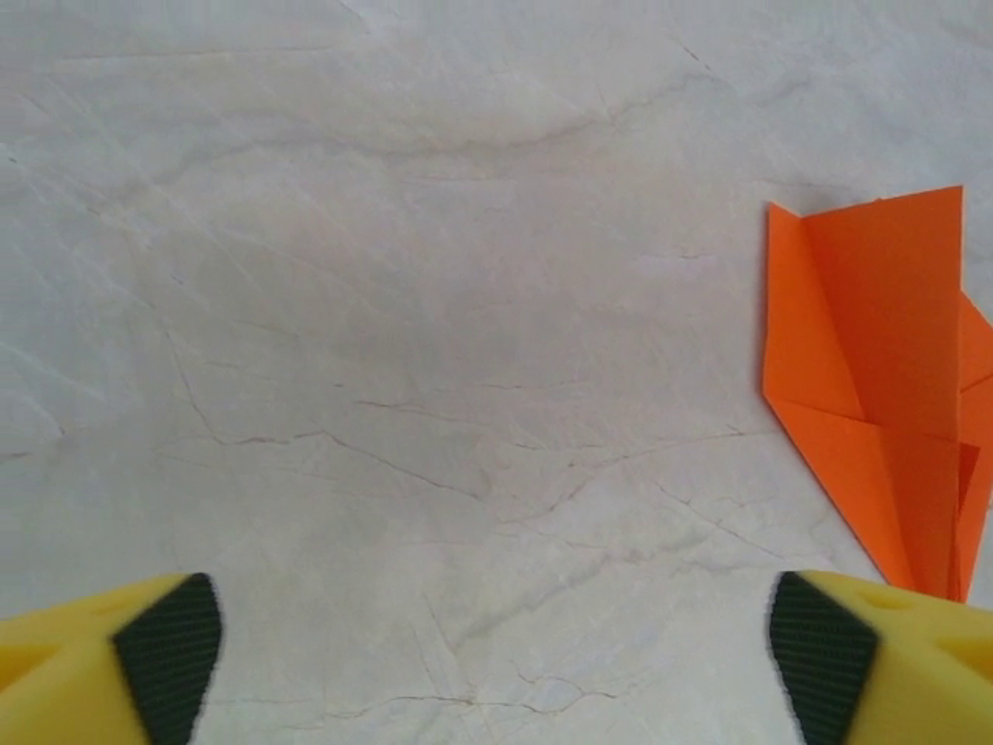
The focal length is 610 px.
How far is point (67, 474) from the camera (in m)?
0.193
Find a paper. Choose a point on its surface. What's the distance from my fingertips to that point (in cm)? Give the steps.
Where the fingertips would meet: at (492, 605), depth ≈ 9.3 cm
Paper: at (877, 379), depth ≈ 26.3 cm
Ahead = object depth − fingertip depth = 26.3 − 9.3 = 17.0 cm
Right of the fingertips ≈ 16.9 cm
Down from the fingertips ≈ -3.3 cm
Straight-line distance = √(ahead² + right² + down²) = √(17.0² + 16.9² + (-3.3)²) = 24.2 cm
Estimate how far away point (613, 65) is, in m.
0.290
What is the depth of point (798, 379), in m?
0.266
